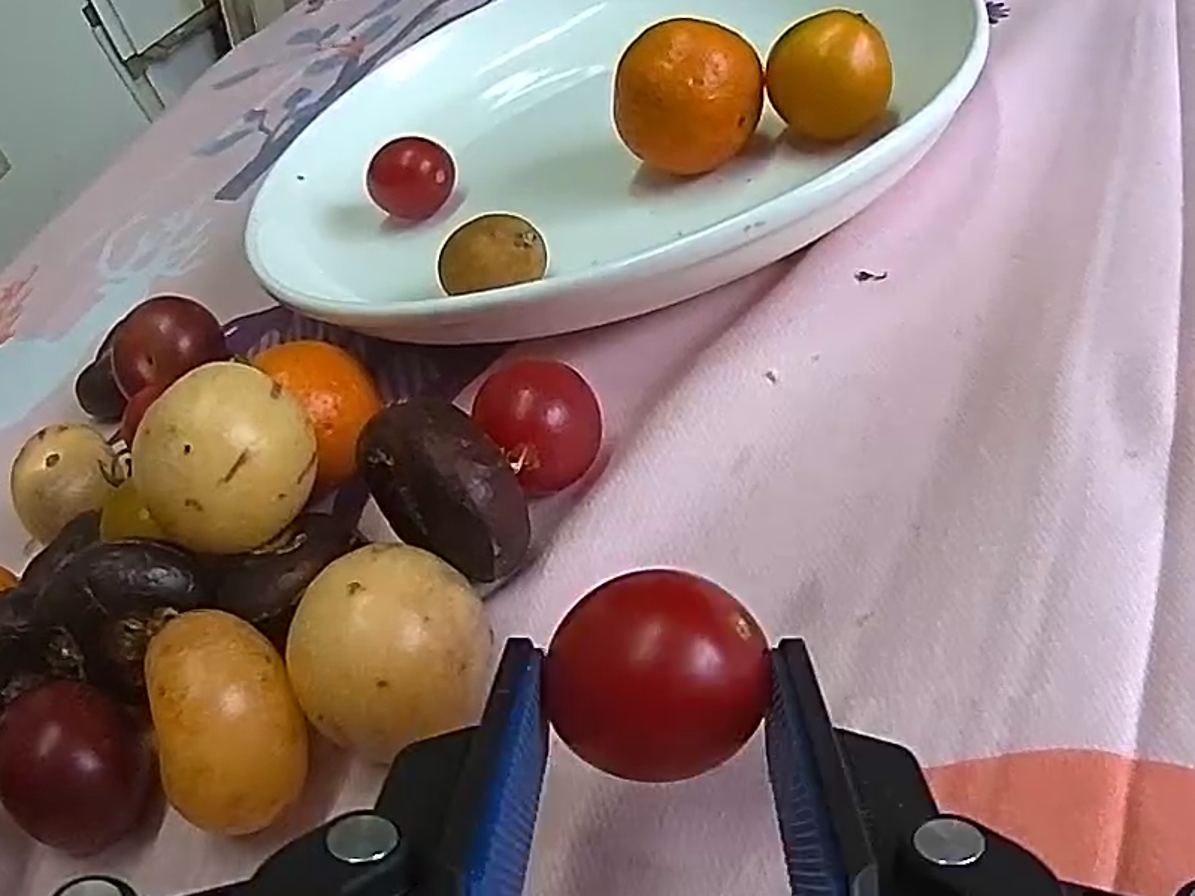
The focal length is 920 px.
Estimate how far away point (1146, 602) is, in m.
0.139
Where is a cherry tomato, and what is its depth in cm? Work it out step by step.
Pixel: (656, 677)
Edges: (542, 675), (770, 675)
Size in pixels = 770 − 542 = 228 px
Real size ≈ 2.9 cm
Distance from the camera = focal length × real size ÷ size in pixels = 920 × 2.9 ÷ 228 = 11.7 cm
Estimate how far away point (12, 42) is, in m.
1.100
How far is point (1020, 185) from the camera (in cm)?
23.2
